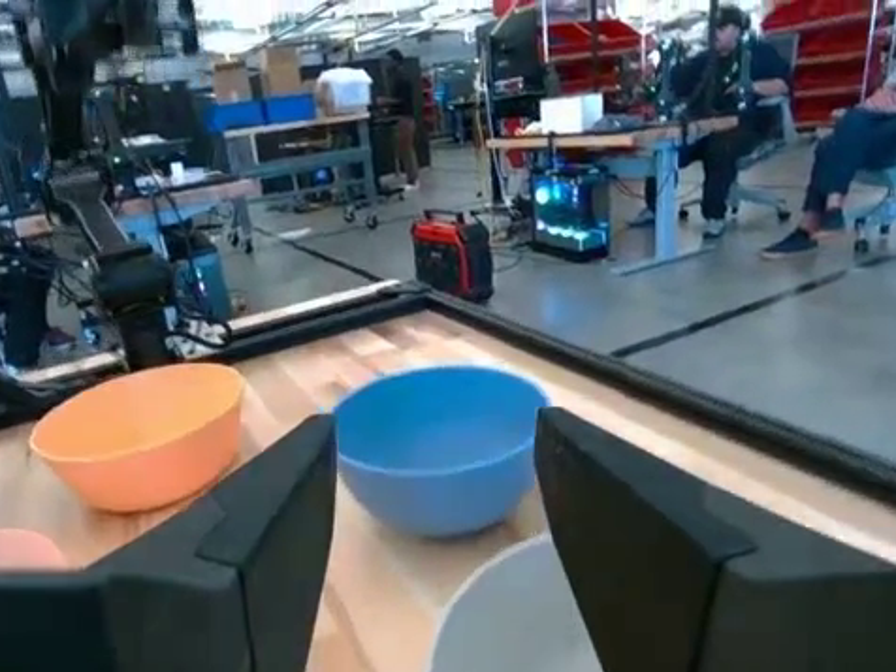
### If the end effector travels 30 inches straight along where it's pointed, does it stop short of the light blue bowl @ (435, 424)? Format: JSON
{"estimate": false}

